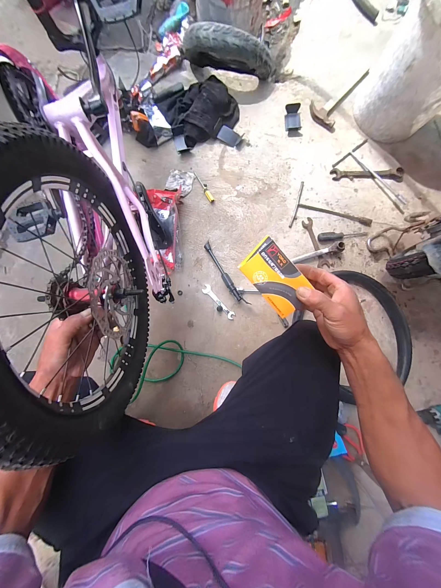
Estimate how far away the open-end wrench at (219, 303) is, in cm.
74.6
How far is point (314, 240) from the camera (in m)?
0.752
